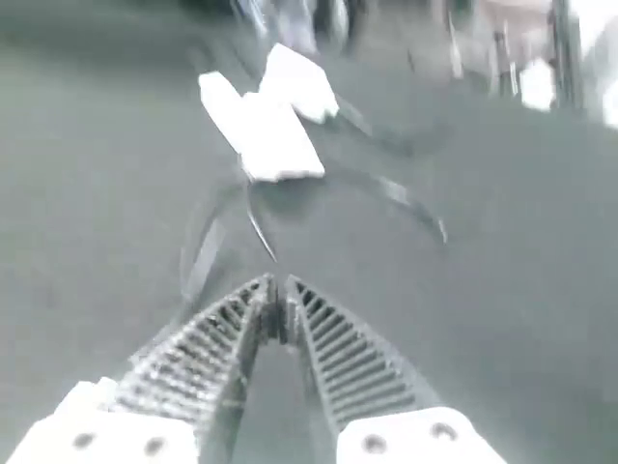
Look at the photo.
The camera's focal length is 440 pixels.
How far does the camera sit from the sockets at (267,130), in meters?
0.388 m

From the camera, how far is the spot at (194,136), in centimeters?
41.0 cm

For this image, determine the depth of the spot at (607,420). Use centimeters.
28.8 cm

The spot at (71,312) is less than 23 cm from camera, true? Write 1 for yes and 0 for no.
0

